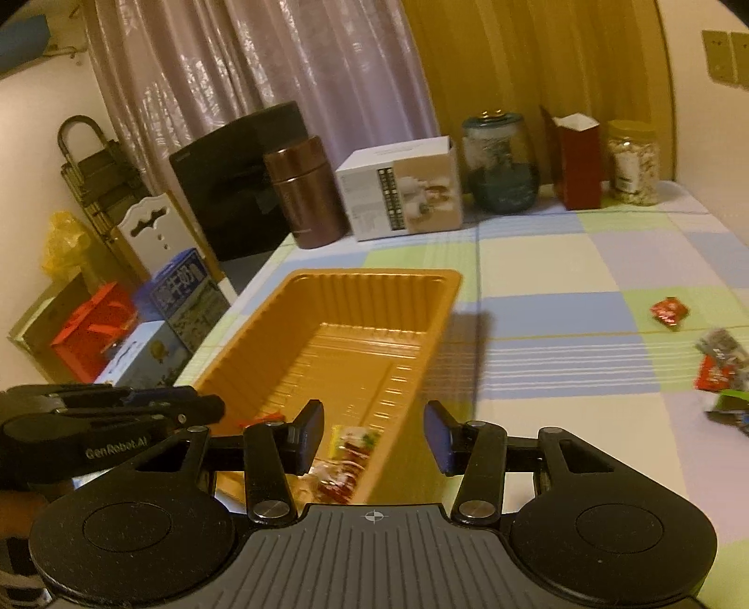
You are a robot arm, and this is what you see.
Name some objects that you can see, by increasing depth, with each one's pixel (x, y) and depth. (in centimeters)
small wrapped candy: [352, 448]; 27.1 cm
yellow plastic bin: [362, 344]; 39.1 cm
plastic jar of nuts: [633, 147]; 39.7 cm
dark red box: [574, 142]; 41.5 cm
glass jar: [503, 177]; 49.3 cm
white cardboard box: [413, 187]; 51.3 cm
brown metal canister: [301, 174]; 55.7 cm
blue milk carton box: [153, 355]; 73.3 cm
black monitor: [222, 174]; 80.6 cm
blue milk carton box: [183, 294]; 84.9 cm
white chair: [155, 229]; 122.0 cm

